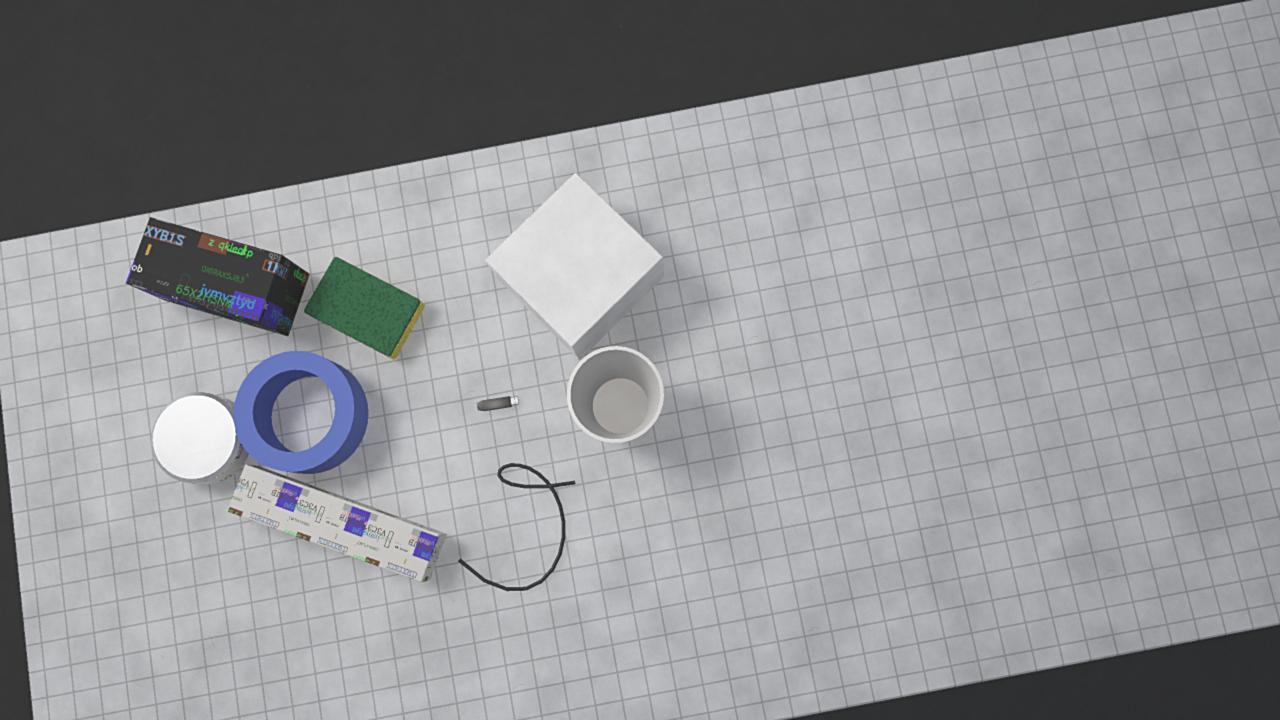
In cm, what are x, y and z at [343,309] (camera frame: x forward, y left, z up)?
(103.5, 28.1, 4.8)

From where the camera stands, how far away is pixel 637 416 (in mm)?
1033

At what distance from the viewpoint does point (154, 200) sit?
69.99 inches

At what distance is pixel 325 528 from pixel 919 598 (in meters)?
0.55

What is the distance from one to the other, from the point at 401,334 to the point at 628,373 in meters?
0.22

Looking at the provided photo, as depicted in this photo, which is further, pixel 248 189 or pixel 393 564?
pixel 248 189

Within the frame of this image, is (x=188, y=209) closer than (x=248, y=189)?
Yes

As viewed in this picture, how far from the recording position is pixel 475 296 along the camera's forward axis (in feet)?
3.47

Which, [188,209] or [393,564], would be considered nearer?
[393,564]

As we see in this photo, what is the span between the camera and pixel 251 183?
177.7cm

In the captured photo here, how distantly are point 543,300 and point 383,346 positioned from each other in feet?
0.56

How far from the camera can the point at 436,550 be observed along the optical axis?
100.3 cm

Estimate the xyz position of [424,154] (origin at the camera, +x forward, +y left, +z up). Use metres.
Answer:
(1.776, 0.351, 0.334)

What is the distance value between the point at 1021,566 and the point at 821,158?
16.91 inches

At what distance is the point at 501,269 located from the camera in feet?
3.21

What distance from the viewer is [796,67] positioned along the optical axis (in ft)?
5.83

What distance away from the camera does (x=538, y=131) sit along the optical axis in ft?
5.83

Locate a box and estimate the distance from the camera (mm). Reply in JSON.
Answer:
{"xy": [577, 266], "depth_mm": 976}
